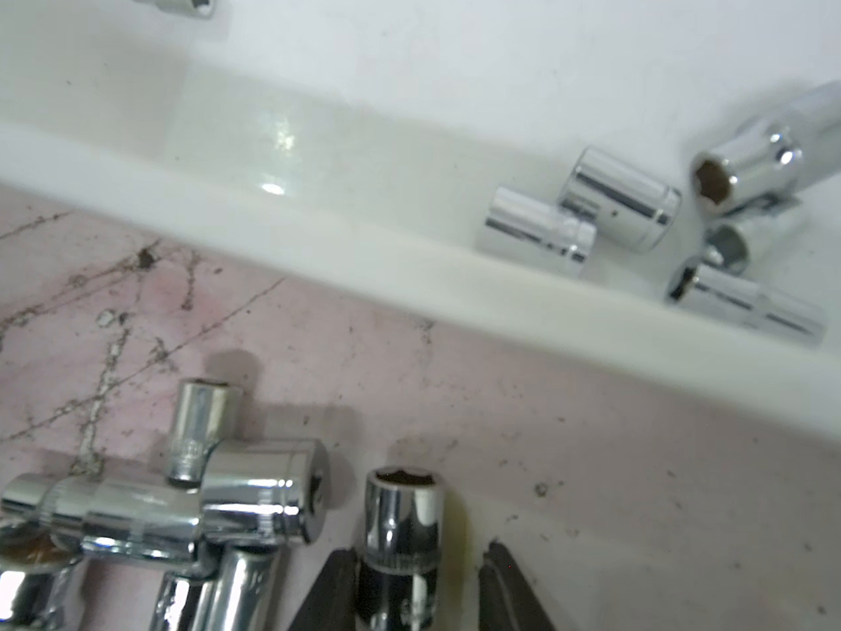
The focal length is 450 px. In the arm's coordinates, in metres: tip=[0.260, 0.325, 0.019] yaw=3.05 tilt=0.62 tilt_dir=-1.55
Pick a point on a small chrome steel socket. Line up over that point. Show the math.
Small chrome steel socket: at (401, 521)
Going straight down, the gripper lands at: (413, 573)
Gap right in the image ~ -0.001 m
Gap up in the image ~ 0.012 m
Image right, in the arm's axes = (cos(yaw), sin(yaw)) = (cos(3.05), sin(3.05)) = (-0.996, 0.091)
Image up, in the arm's axes = (-sin(yaw), cos(yaw)) = (-0.091, -0.996)
Move = gap right * image right + gap up * image up = -0.001 * (-0.996, 0.091) + 0.012 * (-0.091, -0.996) = (0.000, -0.012) m
Target = tip + move = (0.260, 0.325) + (0.000, -0.012) = (0.260, 0.313) m
Length of the move = sqrt(0.000**2 + (-0.012)**2) = 0.012 m
Lined up to begin with (within 0.02 m)? 0.012 < 0.02, so yes
